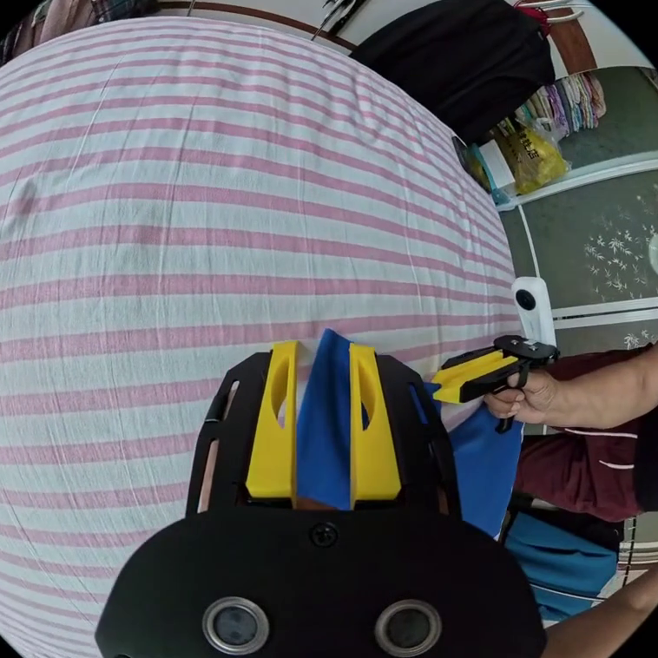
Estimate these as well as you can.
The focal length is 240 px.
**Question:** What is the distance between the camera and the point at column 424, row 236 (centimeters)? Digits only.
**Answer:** 30.0

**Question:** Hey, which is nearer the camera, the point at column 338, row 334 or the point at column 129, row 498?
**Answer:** point at column 129, row 498

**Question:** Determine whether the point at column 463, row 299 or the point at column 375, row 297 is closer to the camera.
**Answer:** point at column 375, row 297

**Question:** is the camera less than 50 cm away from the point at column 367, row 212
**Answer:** Yes

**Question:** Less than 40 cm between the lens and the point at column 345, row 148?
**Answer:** Yes

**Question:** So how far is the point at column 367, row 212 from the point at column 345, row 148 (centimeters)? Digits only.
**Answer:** 8.5

